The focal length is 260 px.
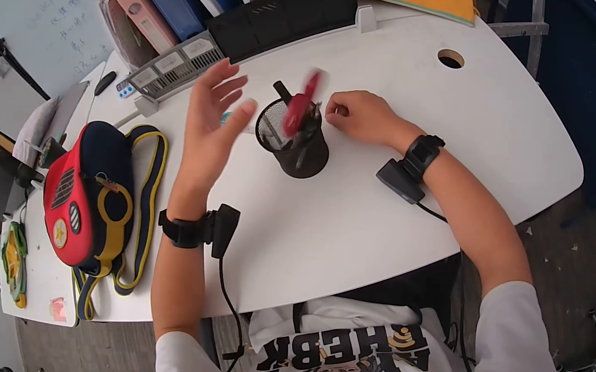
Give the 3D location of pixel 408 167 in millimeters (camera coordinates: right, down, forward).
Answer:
(149, -25, 334)

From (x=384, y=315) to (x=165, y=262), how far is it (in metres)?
0.314

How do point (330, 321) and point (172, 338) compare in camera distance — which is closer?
point (172, 338)

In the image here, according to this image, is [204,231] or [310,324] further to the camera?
[310,324]

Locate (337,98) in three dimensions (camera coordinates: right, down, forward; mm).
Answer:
(58, -132, 378)

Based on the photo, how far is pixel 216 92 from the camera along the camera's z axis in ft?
0.969

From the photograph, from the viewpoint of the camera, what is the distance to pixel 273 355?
33.2 cm

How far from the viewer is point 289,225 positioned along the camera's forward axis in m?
0.386

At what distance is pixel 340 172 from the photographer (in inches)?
15.68

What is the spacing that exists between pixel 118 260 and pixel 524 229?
4.781 feet

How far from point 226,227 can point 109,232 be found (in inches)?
11.34

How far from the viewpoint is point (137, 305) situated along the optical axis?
40.4cm

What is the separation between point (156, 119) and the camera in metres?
0.539

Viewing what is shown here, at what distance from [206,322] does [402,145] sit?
42.4cm

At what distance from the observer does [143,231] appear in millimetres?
438

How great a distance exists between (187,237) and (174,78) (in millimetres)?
424

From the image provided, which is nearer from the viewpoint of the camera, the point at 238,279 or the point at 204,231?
the point at 204,231

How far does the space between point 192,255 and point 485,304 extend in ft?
1.178

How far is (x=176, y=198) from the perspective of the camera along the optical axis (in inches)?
10.60

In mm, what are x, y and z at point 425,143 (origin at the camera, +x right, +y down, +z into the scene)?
(163, -55, 308)

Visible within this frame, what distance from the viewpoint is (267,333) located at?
418 millimetres
